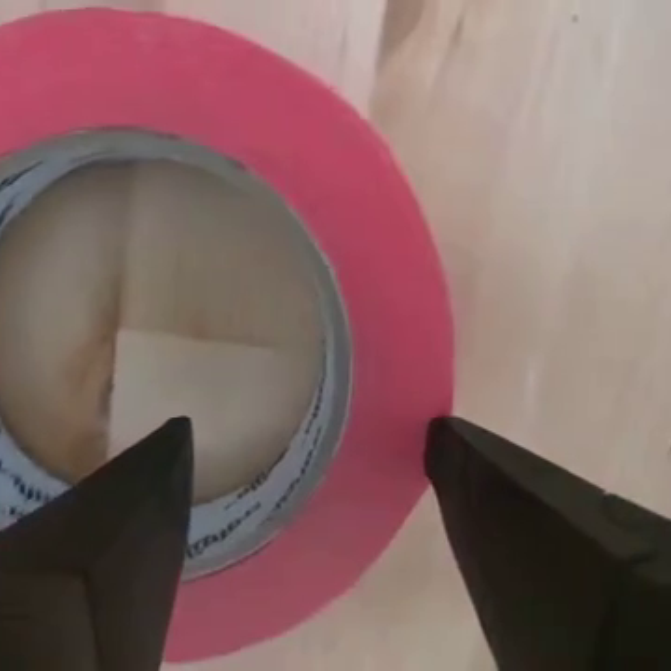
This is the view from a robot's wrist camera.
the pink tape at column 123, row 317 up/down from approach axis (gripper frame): Up 0.6 inches.
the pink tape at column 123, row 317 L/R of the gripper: Left.
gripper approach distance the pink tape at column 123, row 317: 1.0 inches.
